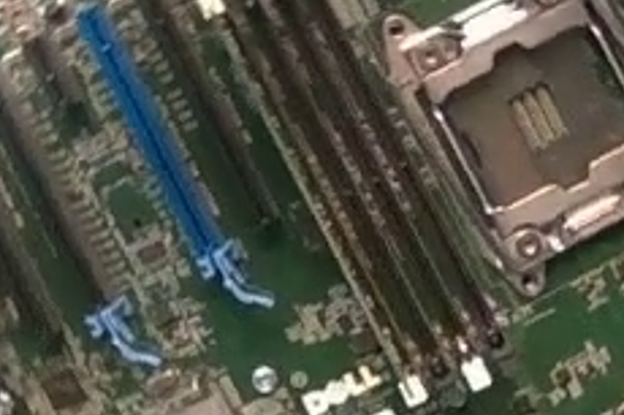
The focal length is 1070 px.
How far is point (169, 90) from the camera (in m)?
0.358
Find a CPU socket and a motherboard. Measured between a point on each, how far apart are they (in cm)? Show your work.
CPU socket: at (552, 120), depth: about 35.3 cm
Motherboard: at (389, 101), depth: about 35.4 cm
Offset in the image plane: about 5.4 cm
Depth offset = 35.4 - 35.3 = 0.1 cm
Total distance = sqrt(offset in the image plane^2 + depth offset^2) = sqrt(5.4^2 + 0.1^2) = 5.4 cm
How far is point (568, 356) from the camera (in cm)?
35.2
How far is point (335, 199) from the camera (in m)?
0.354
